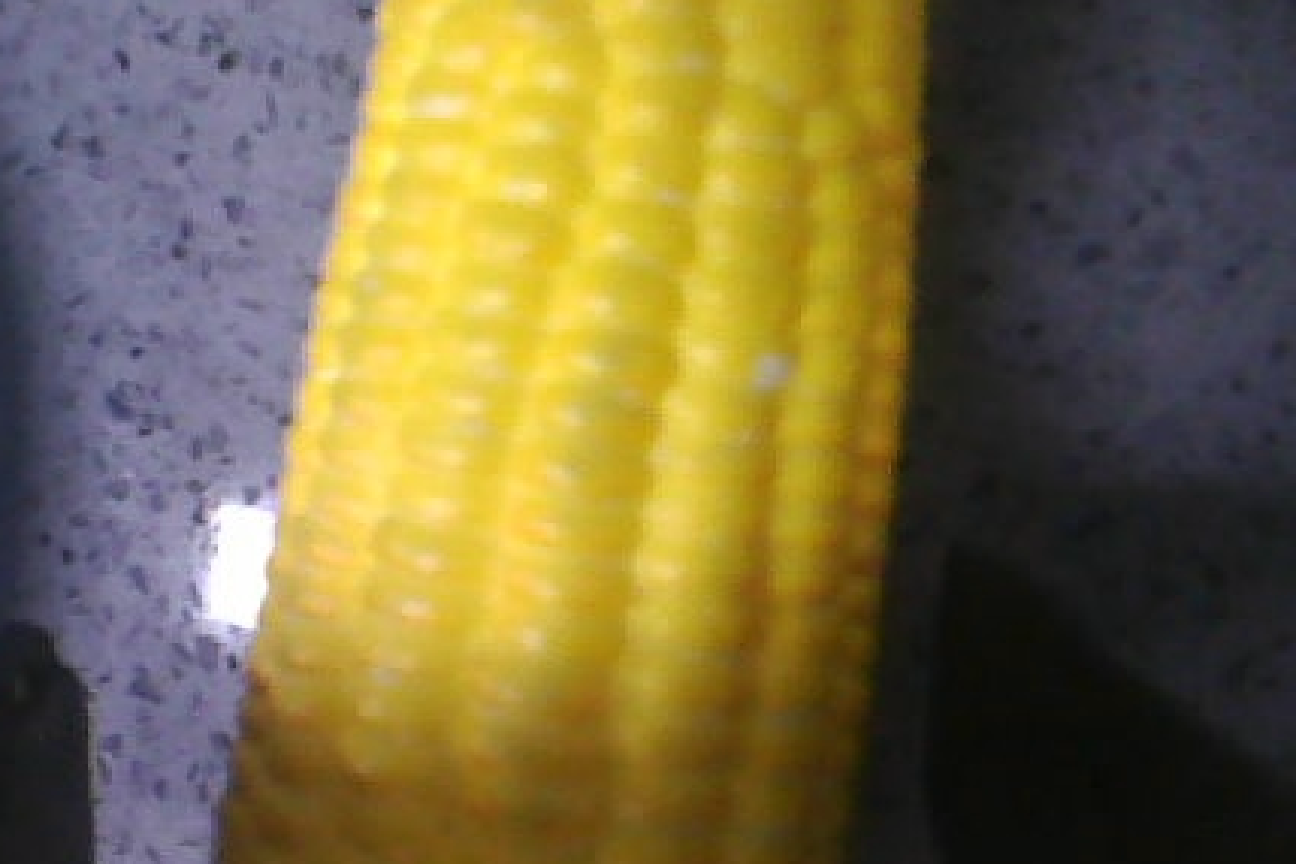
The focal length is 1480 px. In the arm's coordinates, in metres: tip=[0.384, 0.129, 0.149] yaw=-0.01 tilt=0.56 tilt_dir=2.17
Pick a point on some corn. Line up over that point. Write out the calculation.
Corn: pixel (536, 814)
Where the gripper would land: (526, 727)
Offset right in the picture ~ 0.007 m
Offset up in the picture ~ -0.002 m
Picture right, in the arm's axes = (cos(yaw), sin(yaw)) = (cos(-0.01), sin(-0.01)) = (1.000, -0.010)
Picture up, in the arm's axes = (-sin(yaw), cos(yaw)) = (0.010, 1.000)
Move = offset right * picture right + offset up * picture up = 0.007 * (1.000, -0.010) + (-0.002) * (0.010, 1.000) = (0.007, -0.002) m
New position = tip + move = (0.384, 0.129) + (0.007, -0.002) = (0.391, 0.127) m
Length of the move = sqrt(0.007**2 + (-0.002)**2) = 0.007 m
Lined up before moving (within 0.02 m)? 0.007 < 0.02, so yes
